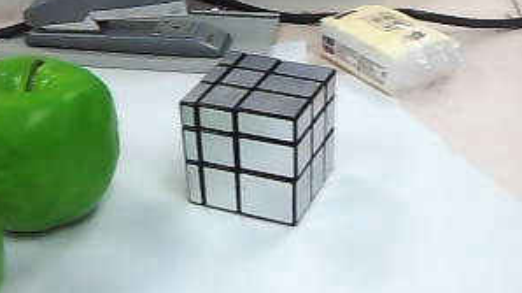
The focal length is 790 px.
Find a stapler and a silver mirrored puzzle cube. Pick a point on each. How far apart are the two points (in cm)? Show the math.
Stapler: pixel (135, 13), depth ≈ 52.1 cm
Silver mirrored puzzle cube: pixel (256, 118), depth ≈ 34.8 cm
Gap across the image ≈ 11.3 cm
Depth gap = 52.1 - 34.8 = 17.3 cm
Straight-line distance = √(gap across the image² + depth gap²) = √(11.3² + 17.3²) = 20.7 cm
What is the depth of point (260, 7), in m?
0.59
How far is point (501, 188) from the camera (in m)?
0.40
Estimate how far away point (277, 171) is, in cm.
35.6
